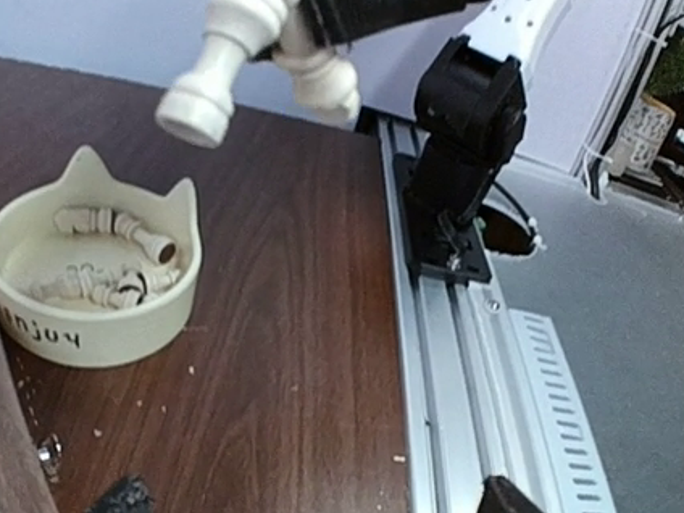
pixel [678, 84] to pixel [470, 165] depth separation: 231 millimeters
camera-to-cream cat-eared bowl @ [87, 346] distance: 249 millimeters
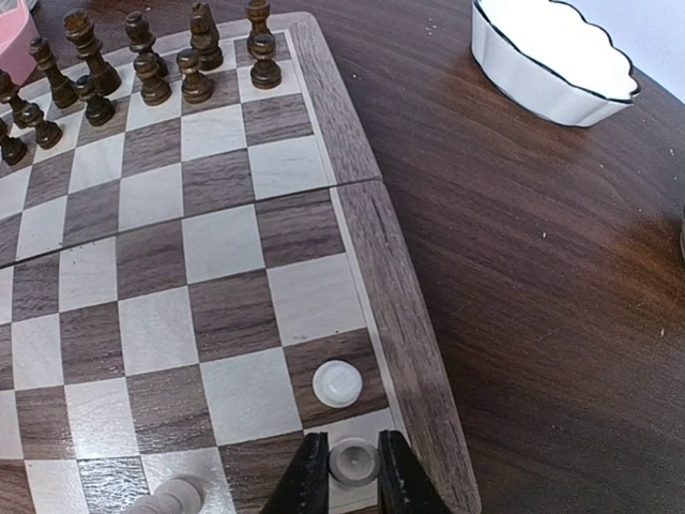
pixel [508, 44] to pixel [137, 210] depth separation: 43 millimeters
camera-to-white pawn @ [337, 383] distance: 112 millimeters
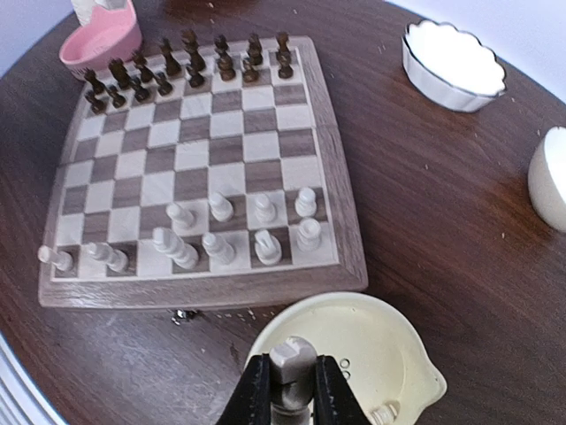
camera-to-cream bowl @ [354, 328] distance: 208 millimeters
